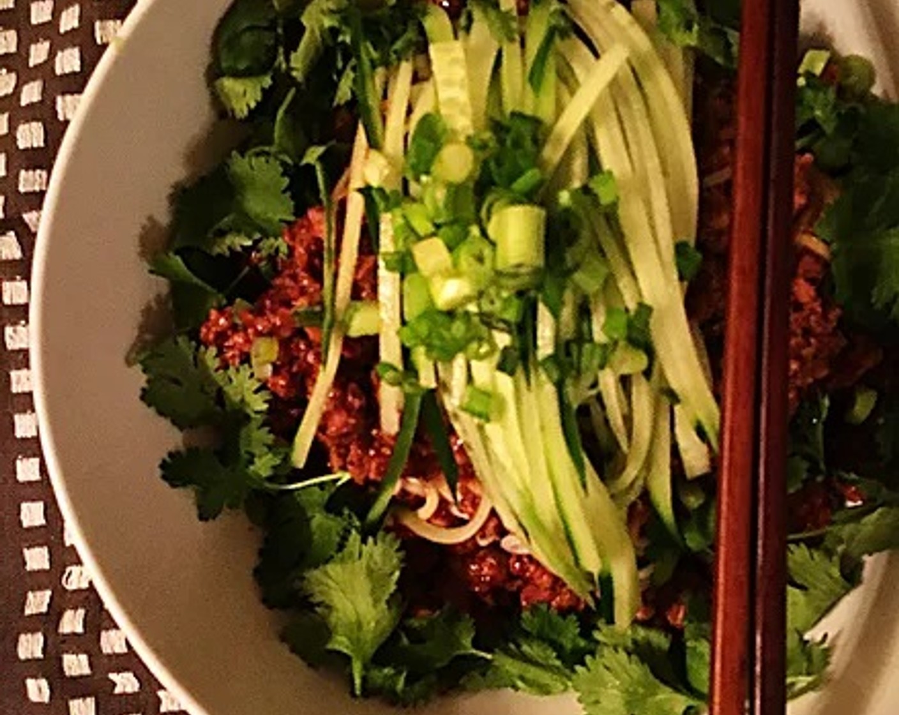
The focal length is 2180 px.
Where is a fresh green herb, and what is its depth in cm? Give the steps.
Pixel: (359, 598)
Edges: (354, 690), (366, 539)
Size in pixels = sqrt((366 - 354)**2 + (690 - 539)**2) = 151 px
Actual size ~ 3.2 cm
Depth = focal length * actual size / size in pixels = 2180 * 3.2 / 151 = 46.2 cm
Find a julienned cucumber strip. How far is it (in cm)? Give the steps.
Pixel: (652, 273)
Edges: (568, 46), (714, 446)
Size in pixels = sqrt((714 - 568)**2 + (446 - 46)**2) = 426 px
Actual size ~ 8.8 cm
Depth = focal length * actual size / size in pixels = 2180 * 8.8 / 426 = 45.0 cm
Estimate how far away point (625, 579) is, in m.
0.451
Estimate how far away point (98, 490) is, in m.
0.459
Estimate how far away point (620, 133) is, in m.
0.454
